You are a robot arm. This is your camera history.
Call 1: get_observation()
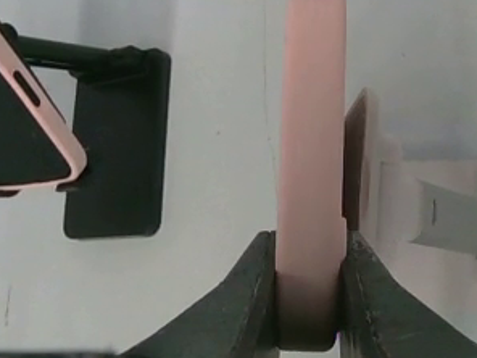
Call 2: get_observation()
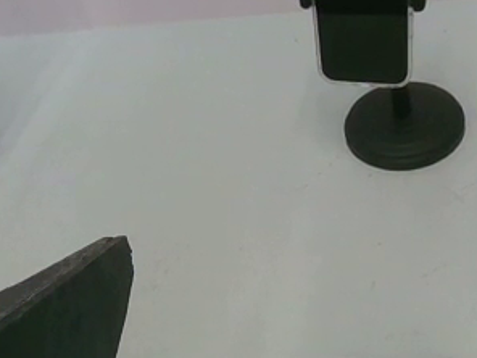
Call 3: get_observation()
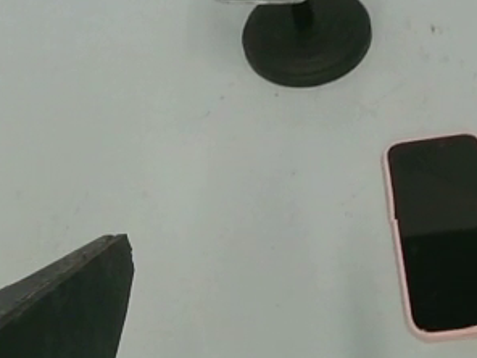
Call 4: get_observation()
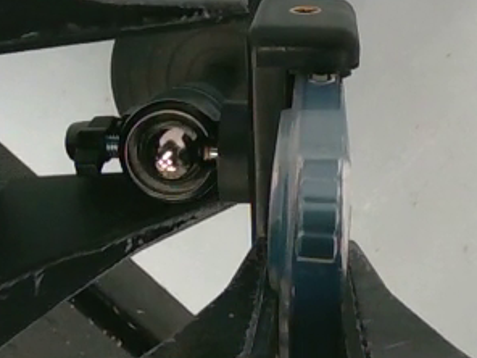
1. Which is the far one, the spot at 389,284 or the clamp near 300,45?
spot at 389,284
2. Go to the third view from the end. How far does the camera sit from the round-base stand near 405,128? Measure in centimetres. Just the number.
55.7
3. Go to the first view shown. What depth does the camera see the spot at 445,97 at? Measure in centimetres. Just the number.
29.1
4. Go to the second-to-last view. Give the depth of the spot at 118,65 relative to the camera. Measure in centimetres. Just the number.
57.6
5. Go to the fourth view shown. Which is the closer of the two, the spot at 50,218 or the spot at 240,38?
spot at 50,218
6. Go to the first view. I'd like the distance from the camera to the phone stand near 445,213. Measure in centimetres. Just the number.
20.8
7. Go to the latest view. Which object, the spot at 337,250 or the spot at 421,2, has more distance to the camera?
spot at 421,2
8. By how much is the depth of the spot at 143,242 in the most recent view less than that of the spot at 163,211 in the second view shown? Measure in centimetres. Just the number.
39.8
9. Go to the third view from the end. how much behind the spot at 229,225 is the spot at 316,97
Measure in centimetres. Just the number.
9.3
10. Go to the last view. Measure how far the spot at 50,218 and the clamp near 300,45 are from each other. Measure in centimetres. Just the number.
8.5
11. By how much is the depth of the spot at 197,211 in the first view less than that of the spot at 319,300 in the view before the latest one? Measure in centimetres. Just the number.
5.9
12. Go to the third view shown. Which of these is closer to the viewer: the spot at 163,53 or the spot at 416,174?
spot at 416,174
